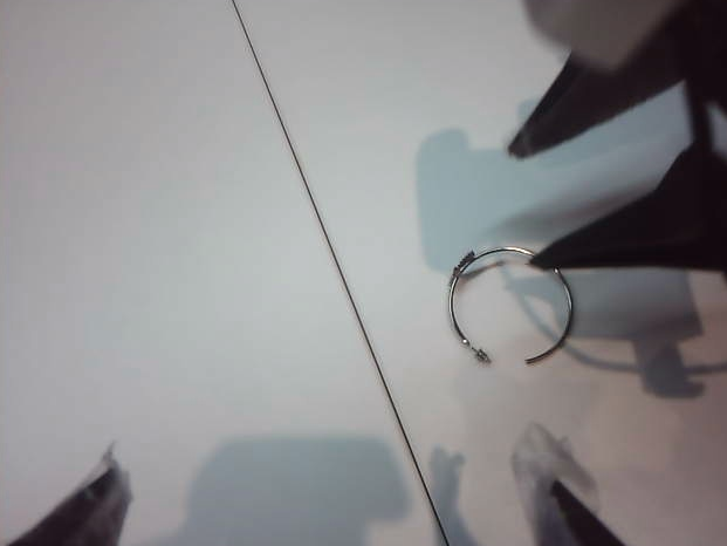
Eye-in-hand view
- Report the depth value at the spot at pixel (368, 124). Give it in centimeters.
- The depth is 28.8 centimeters.
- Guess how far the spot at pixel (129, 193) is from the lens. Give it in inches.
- It's roughly 11.5 inches from the lens.
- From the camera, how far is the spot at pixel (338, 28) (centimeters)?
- Around 32.1 centimeters.
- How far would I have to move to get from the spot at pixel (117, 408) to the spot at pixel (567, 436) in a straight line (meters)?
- About 0.194 meters, straight-line.
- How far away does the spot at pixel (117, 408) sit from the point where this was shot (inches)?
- Approximately 9.6 inches.
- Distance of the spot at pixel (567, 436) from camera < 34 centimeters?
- yes
